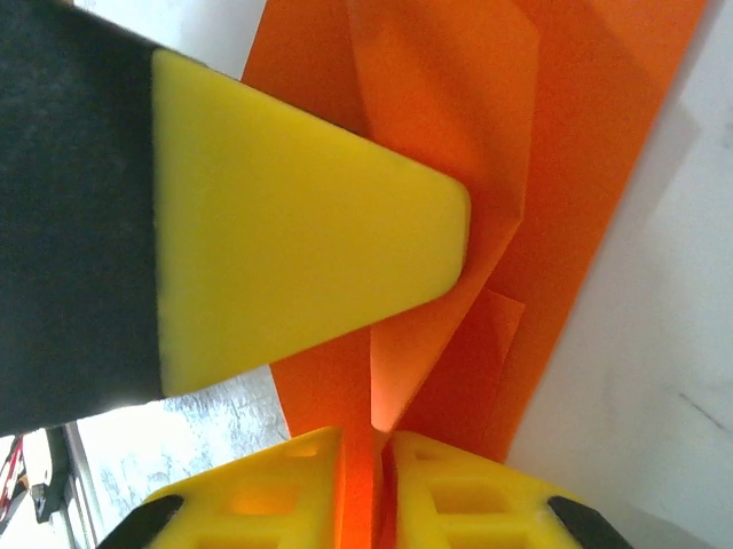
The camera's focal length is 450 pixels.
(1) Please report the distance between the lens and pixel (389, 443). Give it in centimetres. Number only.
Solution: 8.5
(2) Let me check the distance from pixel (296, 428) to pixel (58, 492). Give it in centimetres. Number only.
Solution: 28.8
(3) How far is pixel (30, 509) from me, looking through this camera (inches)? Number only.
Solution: 14.1
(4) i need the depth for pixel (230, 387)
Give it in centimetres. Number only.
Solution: 15.0
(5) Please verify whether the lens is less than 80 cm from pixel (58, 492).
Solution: Yep
